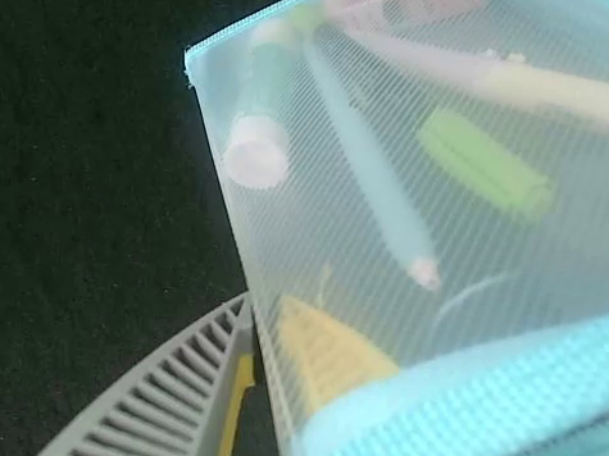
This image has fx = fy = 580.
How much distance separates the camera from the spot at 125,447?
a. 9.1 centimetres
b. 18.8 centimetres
a
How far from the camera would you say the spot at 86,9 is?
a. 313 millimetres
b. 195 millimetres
a
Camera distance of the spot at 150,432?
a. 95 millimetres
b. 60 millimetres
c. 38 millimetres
a
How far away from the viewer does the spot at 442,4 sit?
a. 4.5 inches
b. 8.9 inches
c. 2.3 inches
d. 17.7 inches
b
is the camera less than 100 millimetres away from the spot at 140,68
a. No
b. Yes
a
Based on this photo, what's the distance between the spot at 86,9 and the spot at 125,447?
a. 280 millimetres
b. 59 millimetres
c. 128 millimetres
a
